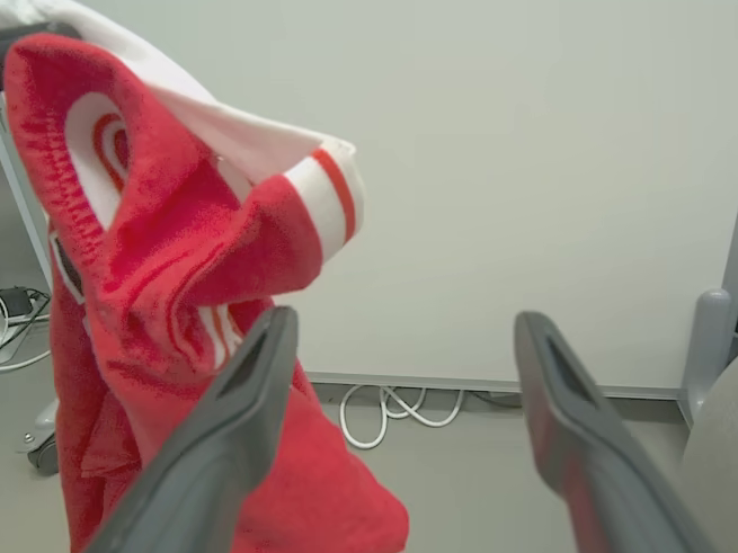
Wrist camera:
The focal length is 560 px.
distance camera to pixel <461, 100> (m)	0.638
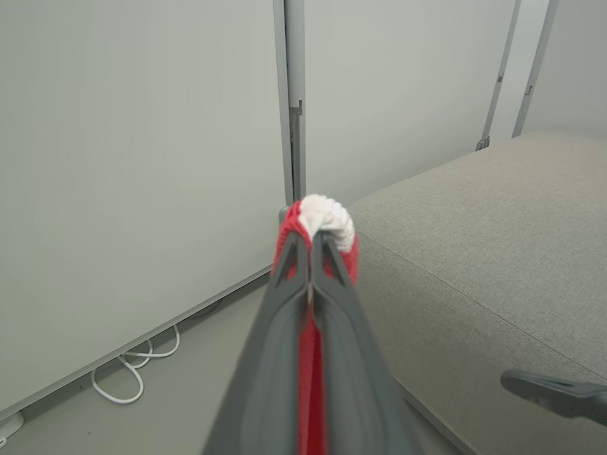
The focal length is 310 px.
distance camera to pixel <489, 36> (m)	1.050
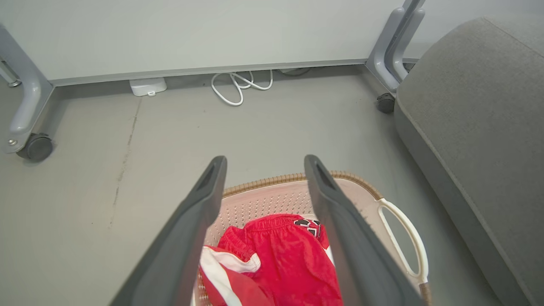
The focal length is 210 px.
distance camera to pixel <134, 213> (m)	0.403
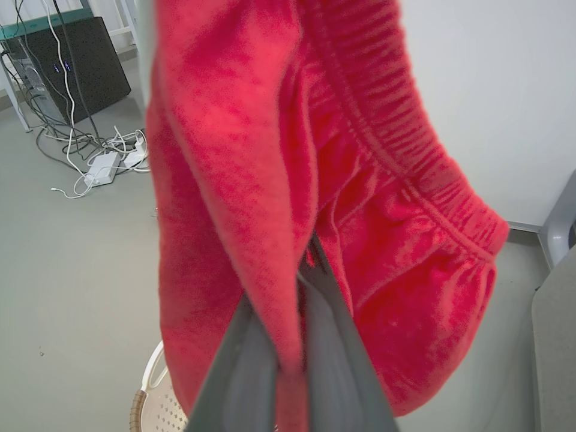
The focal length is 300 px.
distance camera to pixel <516, 103> (m)	0.486
